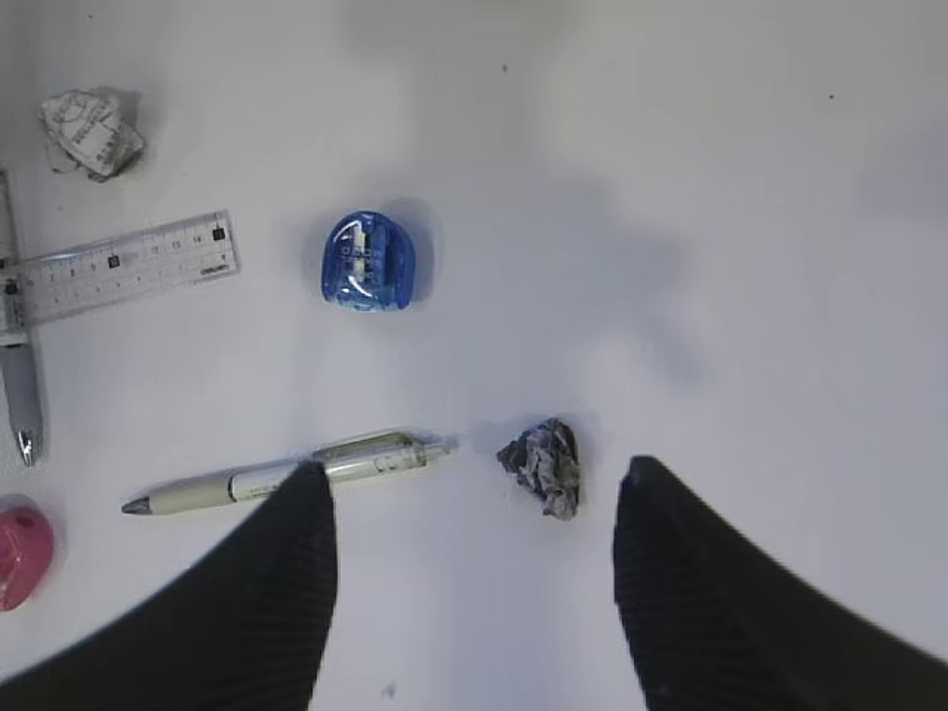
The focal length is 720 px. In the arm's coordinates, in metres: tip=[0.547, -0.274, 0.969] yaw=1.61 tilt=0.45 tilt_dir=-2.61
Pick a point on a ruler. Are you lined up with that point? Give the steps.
Ruler: at (119, 264)
Spot straight below the gripper: (557, 374)
Gap right in the picture ≈ -0.198 m
Gap up in the picture ≈ 0.048 m
Picture right, in the arm's axes = (cos(yaw), sin(yaw)) = (cos(1.61), sin(1.61)) = (-0.039, 0.999)
Picture up, in the arm's axes = (-sin(yaw), cos(yaw)) = (-0.999, -0.039)
Move = gap right × picture right + gap up × picture up = -0.198 × (-0.039, 0.999) + 0.048 × (-0.999, -0.039) = (-0.040, -0.200) m
Target = tip + move = (0.547, -0.274) + (-0.040, -0.200) = (0.507, -0.474) m
Distance to move = √((-0.040)² + (-0.200)²) = 0.204 m
Lined up (within 0.02 m)? 0.204 ≥ 0.02, so no
